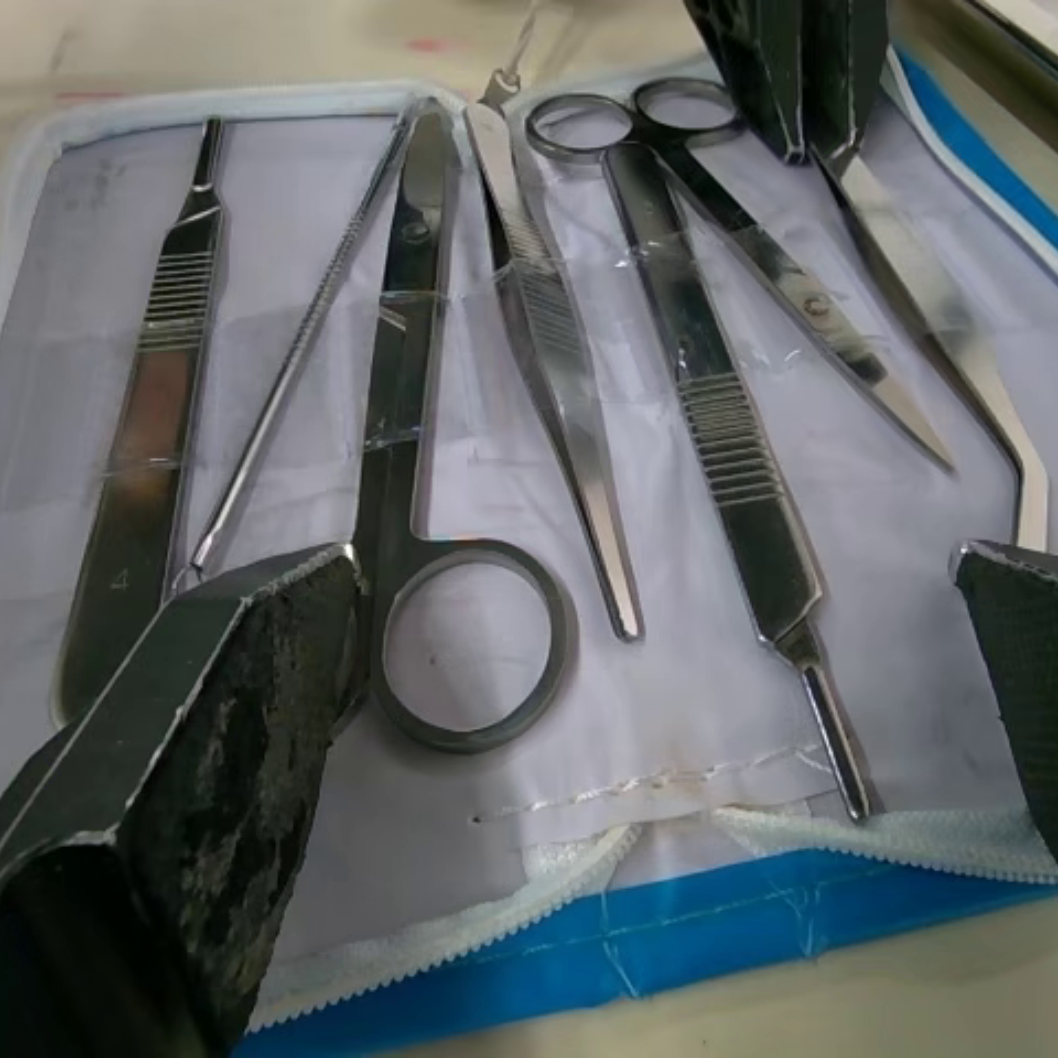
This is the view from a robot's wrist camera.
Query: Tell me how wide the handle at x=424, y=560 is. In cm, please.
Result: The handle at x=424, y=560: about 2 centimeters.
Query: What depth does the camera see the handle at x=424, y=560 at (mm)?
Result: About 107 millimeters.
